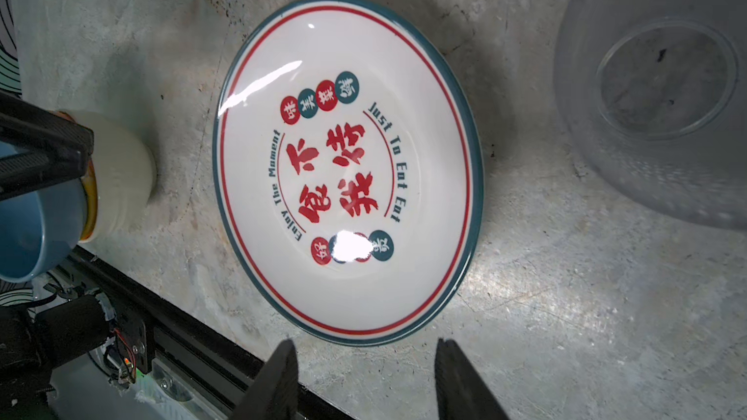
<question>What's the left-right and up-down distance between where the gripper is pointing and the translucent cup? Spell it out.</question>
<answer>Thirteen centimetres right, six centimetres up</answer>
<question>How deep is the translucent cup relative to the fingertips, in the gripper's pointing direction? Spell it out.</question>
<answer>Seven centimetres</answer>
